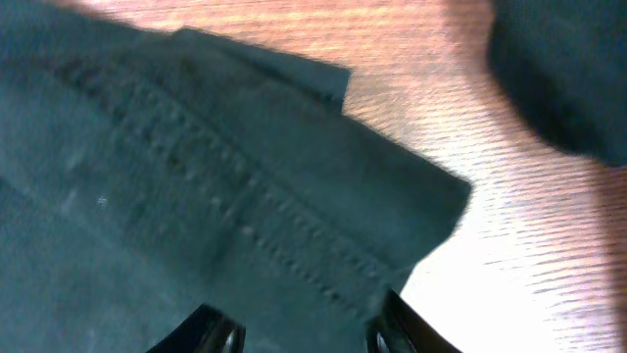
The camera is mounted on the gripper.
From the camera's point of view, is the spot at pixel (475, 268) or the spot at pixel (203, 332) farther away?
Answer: The spot at pixel (475, 268)
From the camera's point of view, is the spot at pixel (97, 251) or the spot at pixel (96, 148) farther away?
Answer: The spot at pixel (97, 251)
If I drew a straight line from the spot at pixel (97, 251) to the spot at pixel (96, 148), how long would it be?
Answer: 5.0 cm
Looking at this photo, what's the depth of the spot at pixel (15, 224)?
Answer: 11.2 cm
